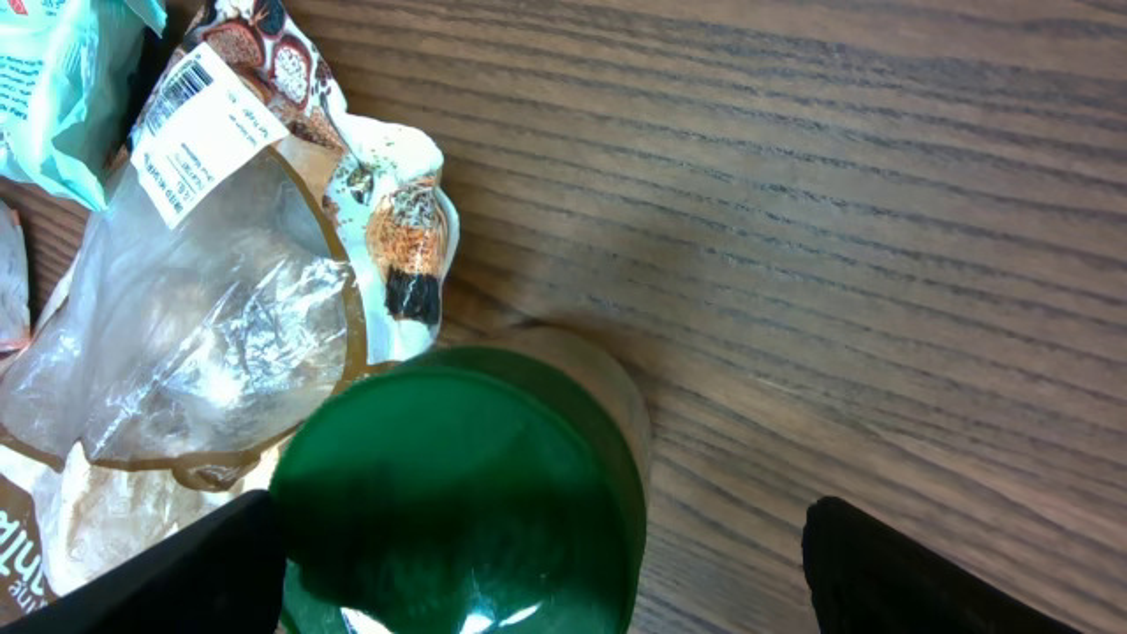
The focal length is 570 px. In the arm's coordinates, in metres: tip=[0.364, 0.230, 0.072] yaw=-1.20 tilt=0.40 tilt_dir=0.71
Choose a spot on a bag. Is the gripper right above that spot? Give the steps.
Bag: at (259, 272)
Spot straight below the gripper: (557, 524)
Gap right in the image: about -0.085 m
Gap up in the image: about 0.044 m
Image right, in the arm's axes = (cos(yaw), sin(yaw)) = (cos(-1.20), sin(-1.20)) = (0.362, -0.932)
Image up, in the arm's axes = (-sin(yaw), cos(yaw)) = (0.932, 0.362)
Move = gap right * image right + gap up * image up = -0.085 * (0.362, -0.932) + 0.044 * (0.932, 0.362) = (0.010, 0.095) m
New position = tip + move = (0.364, 0.230) + (0.010, 0.095) = (0.374, 0.325) m
Distance to move = sqrt(0.010^2 + 0.095^2) = 0.096 m
Lined up (within 0.02 m)? 0.096 >= 0.02, so no
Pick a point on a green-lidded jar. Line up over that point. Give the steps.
Green-lidded jar: at (464, 472)
Spot straight below the gripper: (557, 524)
Gap right in the image: about -0.013 m
Gap up in the image: about 0.011 m
Image right, in the arm's axes = (cos(yaw), sin(yaw)) = (cos(-1.20), sin(-1.20)) = (0.362, -0.932)
Image up, in the arm's axes = (-sin(yaw), cos(yaw)) = (0.932, 0.362)
Move = gap right * image right + gap up * image up = -0.013 * (0.362, -0.932) + 0.011 * (0.932, 0.362) = (0.006, 0.016) m
New position = tip + move = (0.364, 0.230) + (0.006, 0.016) = (0.370, 0.246) m
Distance to move = sqrt(0.006^2 + 0.016^2) = 0.017 m
Already lined up (within 0.02 m)? 0.017 < 0.02, so yes
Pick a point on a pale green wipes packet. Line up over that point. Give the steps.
Pale green wipes packet: at (73, 41)
Spot straight below the gripper: (557, 524)
Gap right in the image: about -0.143 m
Gap up in the image: about 0.107 m
Image right, in the arm's axes = (cos(yaw), sin(yaw)) = (cos(-1.20), sin(-1.20)) = (0.362, -0.932)
Image up, in the arm's axes = (-sin(yaw), cos(yaw)) = (0.932, 0.362)
Move = gap right * image right + gap up * image up = -0.143 * (0.362, -0.932) + 0.107 * (0.932, 0.362) = (0.048, 0.172) m
New position = tip + move = (0.364, 0.230) + (0.048, 0.172) = (0.412, 0.402) m
Distance to move = sqrt(0.048^2 + 0.172^2) = 0.179 m
Already lined up (within 0.02 m)? 0.179 >= 0.02, so no
